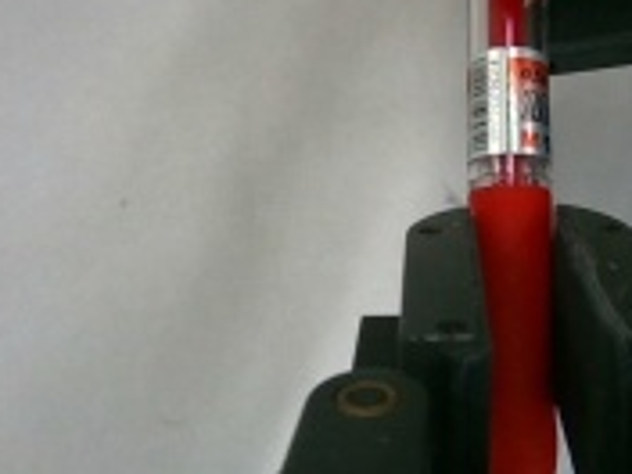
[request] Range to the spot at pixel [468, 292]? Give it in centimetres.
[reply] roughly 7.7 centimetres
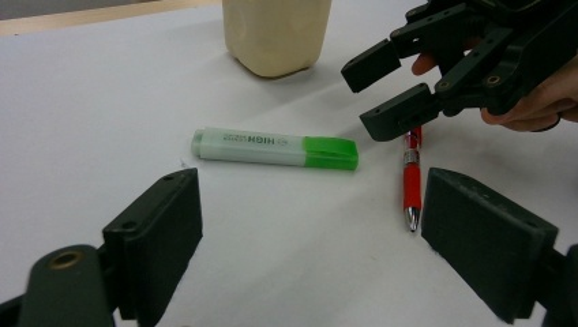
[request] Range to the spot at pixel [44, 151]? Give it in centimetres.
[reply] roughly 20.3 centimetres
